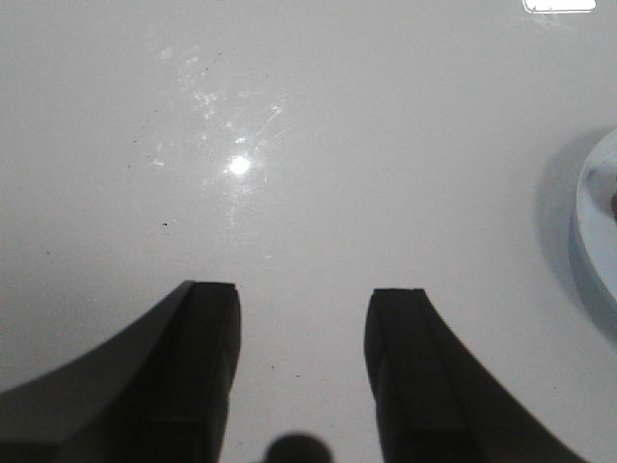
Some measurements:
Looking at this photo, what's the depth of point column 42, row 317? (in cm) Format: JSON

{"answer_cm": 28.4}

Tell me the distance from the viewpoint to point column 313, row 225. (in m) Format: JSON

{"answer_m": 0.318}

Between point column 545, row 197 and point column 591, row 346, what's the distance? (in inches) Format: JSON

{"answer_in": 4.0}

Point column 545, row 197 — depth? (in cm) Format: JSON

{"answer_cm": 33.4}

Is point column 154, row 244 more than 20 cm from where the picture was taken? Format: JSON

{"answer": true}

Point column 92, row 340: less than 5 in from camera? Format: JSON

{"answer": false}

